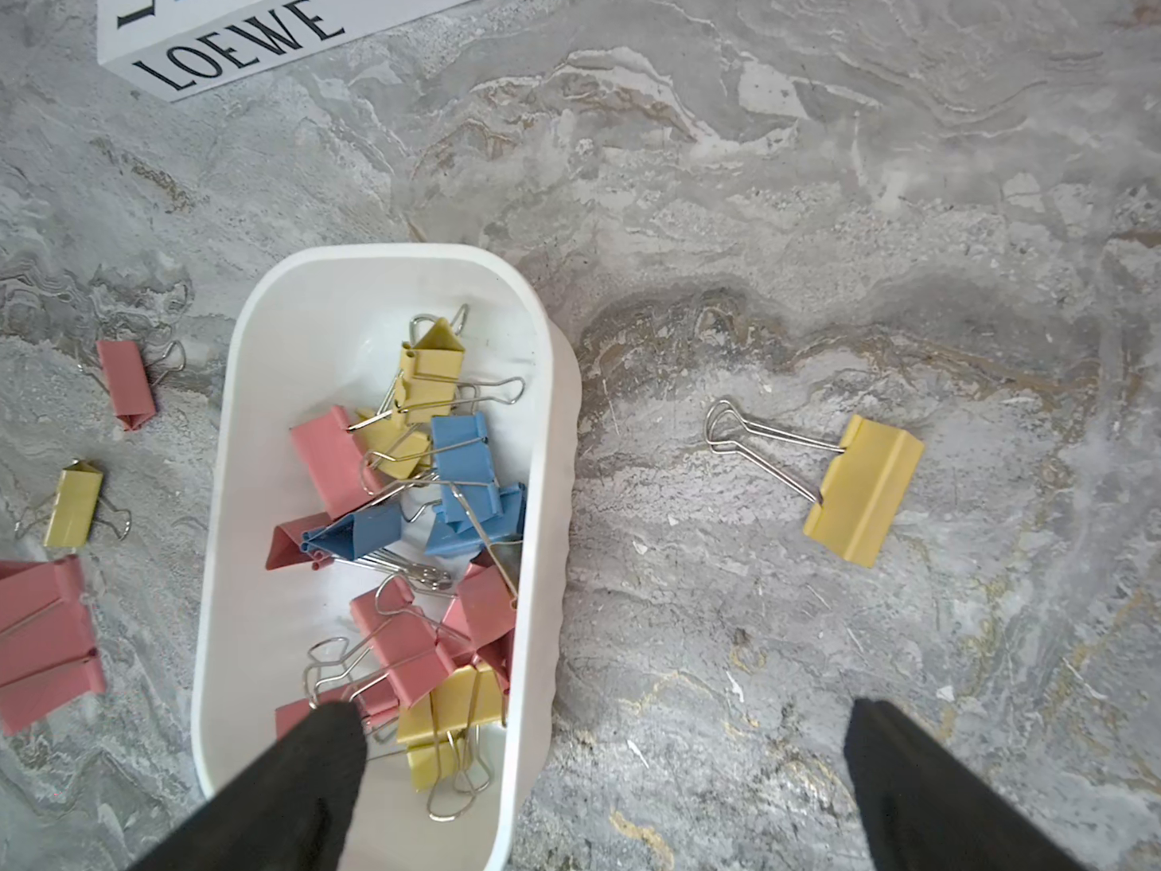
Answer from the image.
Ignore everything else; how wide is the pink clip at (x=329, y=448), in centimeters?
About 3.0 centimeters across.

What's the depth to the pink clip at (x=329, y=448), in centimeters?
Its depth is about 26.4 centimeters.

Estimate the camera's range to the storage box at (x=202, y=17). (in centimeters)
Around 30.3 centimeters.

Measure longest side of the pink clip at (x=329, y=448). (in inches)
It measures roughly 1.9 inches.

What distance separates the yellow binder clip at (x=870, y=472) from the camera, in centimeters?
The depth is 20.8 centimeters.

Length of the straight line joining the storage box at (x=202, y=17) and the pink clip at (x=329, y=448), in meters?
Somewhere around 0.248 meters.

